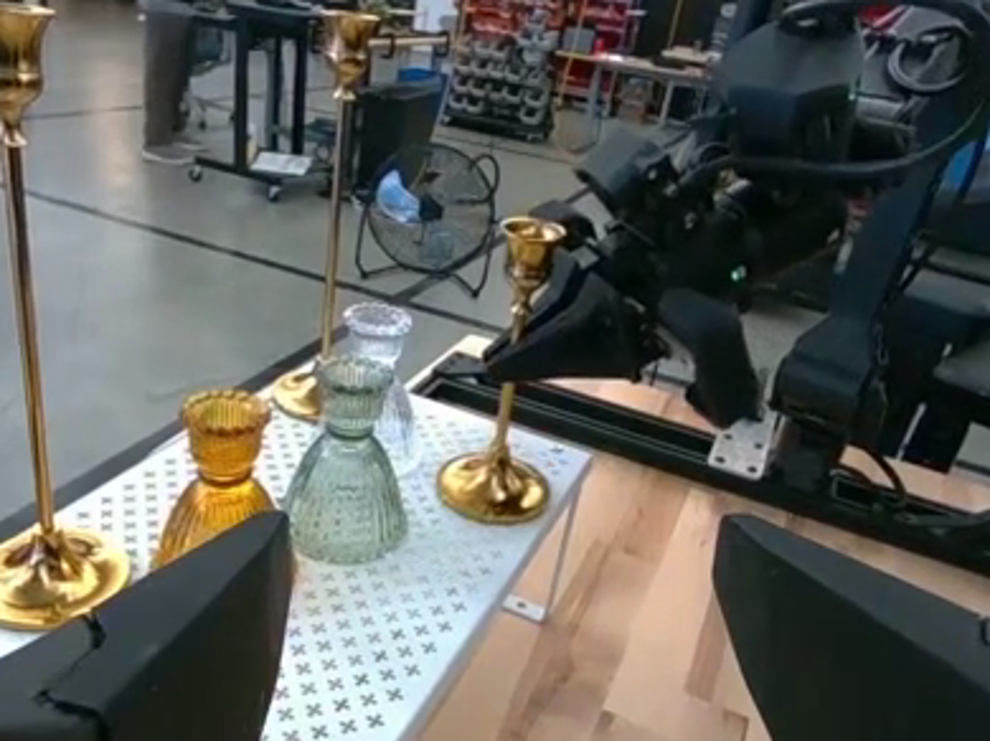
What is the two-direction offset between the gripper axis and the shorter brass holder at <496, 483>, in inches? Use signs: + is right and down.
1.0, 6.0
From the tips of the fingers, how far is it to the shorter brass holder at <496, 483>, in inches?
14.7
